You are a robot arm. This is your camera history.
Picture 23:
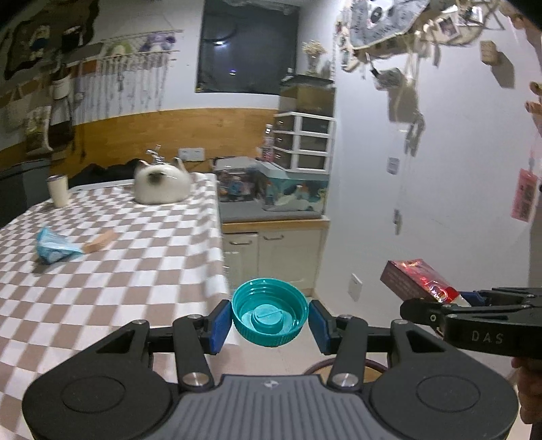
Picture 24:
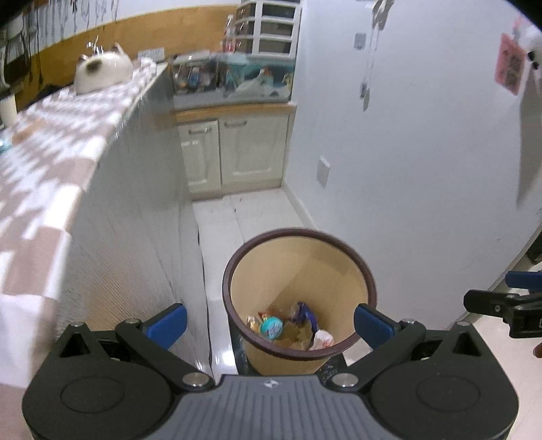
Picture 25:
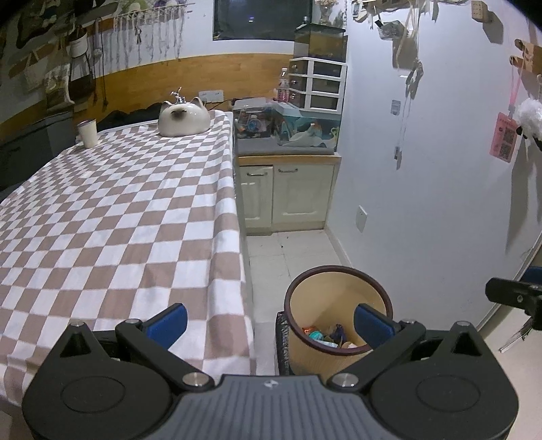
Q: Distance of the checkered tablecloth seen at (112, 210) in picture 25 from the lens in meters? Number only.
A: 0.362
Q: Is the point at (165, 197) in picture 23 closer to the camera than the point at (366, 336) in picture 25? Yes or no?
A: No
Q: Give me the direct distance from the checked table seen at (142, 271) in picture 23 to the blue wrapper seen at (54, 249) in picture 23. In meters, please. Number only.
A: 0.186
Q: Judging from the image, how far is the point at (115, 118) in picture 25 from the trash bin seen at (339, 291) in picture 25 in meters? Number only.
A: 1.503
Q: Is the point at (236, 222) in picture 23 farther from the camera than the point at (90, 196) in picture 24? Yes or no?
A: Yes
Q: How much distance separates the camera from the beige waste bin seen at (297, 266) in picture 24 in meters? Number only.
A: 0.532
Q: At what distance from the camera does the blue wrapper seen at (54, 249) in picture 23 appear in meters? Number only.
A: 0.318
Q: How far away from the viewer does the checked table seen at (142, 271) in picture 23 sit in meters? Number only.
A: 0.346
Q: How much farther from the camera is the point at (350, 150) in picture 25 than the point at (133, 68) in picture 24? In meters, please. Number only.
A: 0.654
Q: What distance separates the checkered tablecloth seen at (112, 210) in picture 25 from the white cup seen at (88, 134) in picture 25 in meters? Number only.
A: 0.631
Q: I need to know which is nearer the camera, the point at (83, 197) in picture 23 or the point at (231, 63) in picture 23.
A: point at (83, 197) in picture 23
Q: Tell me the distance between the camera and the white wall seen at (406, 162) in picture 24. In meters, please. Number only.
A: 0.556
